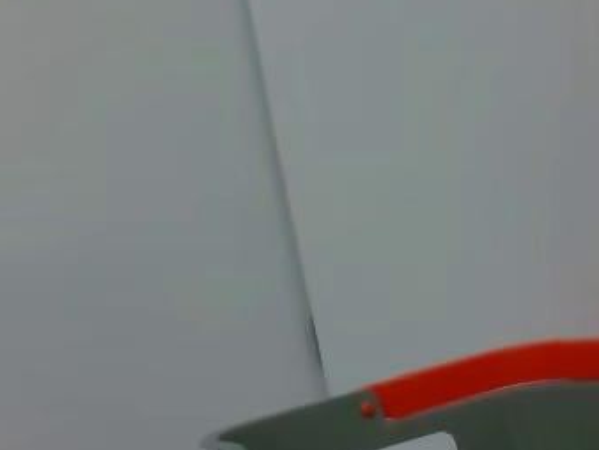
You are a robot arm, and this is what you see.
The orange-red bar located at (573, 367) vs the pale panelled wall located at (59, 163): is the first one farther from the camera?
nope
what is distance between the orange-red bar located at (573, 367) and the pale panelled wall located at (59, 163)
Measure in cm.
44.8 cm
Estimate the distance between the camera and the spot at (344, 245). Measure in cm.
91.8 cm
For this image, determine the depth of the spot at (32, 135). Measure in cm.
88.2 cm
